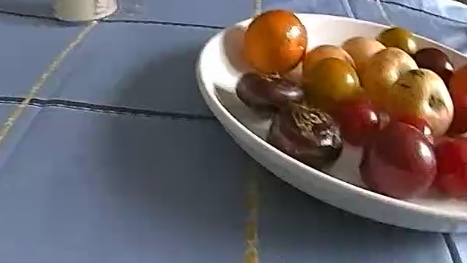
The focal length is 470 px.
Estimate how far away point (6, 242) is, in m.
0.198
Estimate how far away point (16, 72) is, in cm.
31.6
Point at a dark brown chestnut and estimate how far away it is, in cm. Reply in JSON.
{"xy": [304, 133], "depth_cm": 24.1}
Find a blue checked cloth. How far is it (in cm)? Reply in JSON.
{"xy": [18, 167], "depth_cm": 23.8}
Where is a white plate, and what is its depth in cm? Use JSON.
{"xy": [219, 64], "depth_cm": 30.5}
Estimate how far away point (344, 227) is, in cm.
23.5
